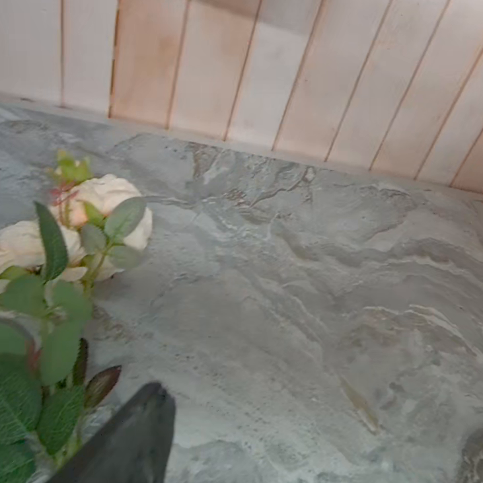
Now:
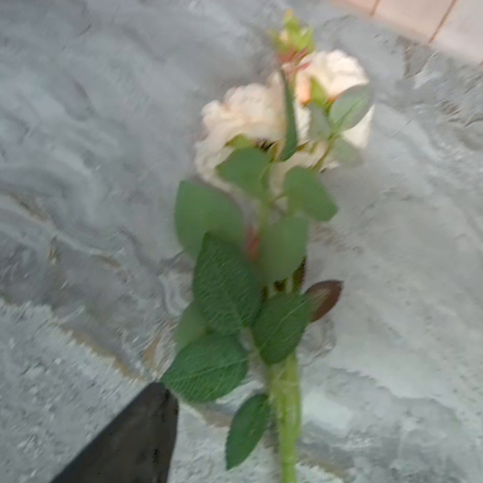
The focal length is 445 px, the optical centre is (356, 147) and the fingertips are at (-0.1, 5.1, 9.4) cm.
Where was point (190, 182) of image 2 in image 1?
out of view
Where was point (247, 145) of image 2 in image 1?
[21, 274]
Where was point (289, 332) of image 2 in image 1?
[66, 421]
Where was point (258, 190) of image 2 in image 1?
[38, 310]
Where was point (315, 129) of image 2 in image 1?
[90, 244]
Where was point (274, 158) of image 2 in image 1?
[44, 279]
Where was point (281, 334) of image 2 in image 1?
[59, 425]
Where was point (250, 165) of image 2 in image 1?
[28, 290]
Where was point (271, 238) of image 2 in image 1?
[49, 347]
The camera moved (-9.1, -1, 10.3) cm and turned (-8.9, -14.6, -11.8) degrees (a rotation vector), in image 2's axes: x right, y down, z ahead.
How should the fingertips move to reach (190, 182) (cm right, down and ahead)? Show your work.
Match in image 1: out of view, so can't triangulate
Depth by eye ≈ 26.6 cm
Right of the camera = (x - centre x) * depth / focal length = (190 - 356) * 26.6 / 445 = -9.9 cm
Down from the camera = (y - centre y) * depth / focal length = (182 - 147) * 26.6 / 445 = 2.1 cm
Offset = (right, down, depth) - fingertips = (-9.9, 2.1, 26.6) - (-0.1, 5.1, 9.4) = (-9.8, -3.0, 17.2) cm
Would closing now pinch that exact spot? no
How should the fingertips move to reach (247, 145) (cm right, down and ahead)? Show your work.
Match in image 1: (21, 274)
Lens distortion: small
With the camera's turn undone = (21, 274) rotated by (8.9, 14.6, 11.8) degrees = (168, 141)
Shift in x = 168 - 247 = -79 px
Pixels from centre = 168 - 356 = -188 px
Depth = (focal length * move right - pixels from centre * move ahead) / shift = (445 * (-9.1) - (-188) * 10.3) / (-79) = (-4049.5 - (-1936.4)) / (-79) = -2113.1 / (-79) = 26.7 cm
Right of the camera = (x - centre x) * depth / focal length = (247 - 356) * 26.7 / 445 = -6.5 cm
Down from the camera = (y - centre y) * depth / focal length = (145 - 147) * 26.7 / 445 = -0.1 cm
Offset = (right, down, depth) - fingertips = (-6.5, -0.1, 26.7) - (-0.1, 5.1, 9.4) = (-6.4, -5.2, 17.3) cm
Would closing now pinch that exact spot? no
